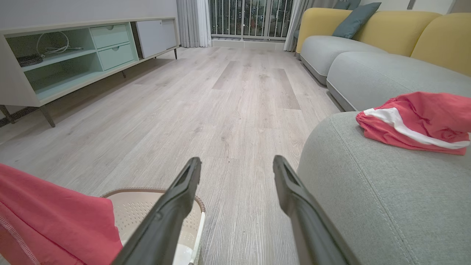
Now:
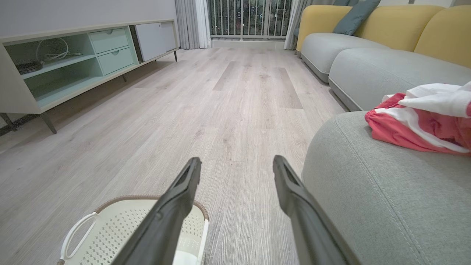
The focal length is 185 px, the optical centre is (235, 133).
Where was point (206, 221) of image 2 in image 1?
[203, 214]
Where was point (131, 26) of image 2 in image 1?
[132, 23]
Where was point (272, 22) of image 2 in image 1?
[273, 23]
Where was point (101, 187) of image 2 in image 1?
[99, 180]
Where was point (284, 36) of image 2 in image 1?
[284, 38]
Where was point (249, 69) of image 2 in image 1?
[249, 69]
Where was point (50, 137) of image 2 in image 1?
[48, 131]
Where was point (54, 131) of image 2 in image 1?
[53, 125]
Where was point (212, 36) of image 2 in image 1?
[212, 35]
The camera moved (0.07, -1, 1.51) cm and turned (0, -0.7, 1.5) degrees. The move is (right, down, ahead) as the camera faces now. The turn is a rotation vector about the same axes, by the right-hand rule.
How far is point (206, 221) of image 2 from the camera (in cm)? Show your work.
In image 1: (203, 214)
Lens distortion: small
Without the rotation = (203, 214) rotated by (0, 0.7, -1.5) degrees = (207, 215)
Shift in y = 215 - 221 = -6 px, too small to triangulate
Estimated depth ~ 43.5 cm
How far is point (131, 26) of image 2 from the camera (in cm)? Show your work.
In image 1: (132, 23)
Lens distortion: small
Without the rotation = (132, 23) rotated by (0, 0.7, -1.5) degrees = (132, 26)
Shift in x = 132 - 131 = 1 px, too small to triangulate
Estimated depth ~ 163.4 cm
